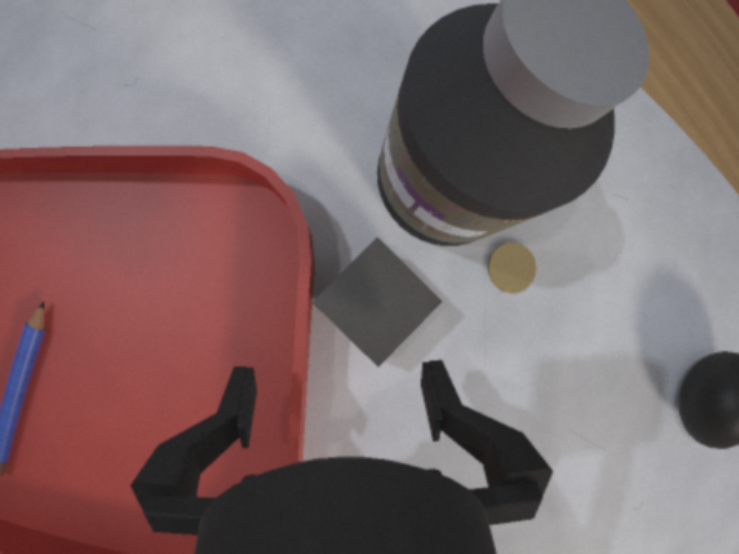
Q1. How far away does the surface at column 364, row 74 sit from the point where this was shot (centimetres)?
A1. approx. 19.7 centimetres

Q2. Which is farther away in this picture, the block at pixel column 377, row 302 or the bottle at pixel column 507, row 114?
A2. the block

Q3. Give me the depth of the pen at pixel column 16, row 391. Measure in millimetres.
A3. approx. 172 millimetres

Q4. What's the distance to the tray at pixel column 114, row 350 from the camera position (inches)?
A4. approx. 7.2 inches

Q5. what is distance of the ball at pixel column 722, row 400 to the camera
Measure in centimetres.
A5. approx. 16.5 centimetres

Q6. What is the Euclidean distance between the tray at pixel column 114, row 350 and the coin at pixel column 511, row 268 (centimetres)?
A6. approx. 16.2 centimetres

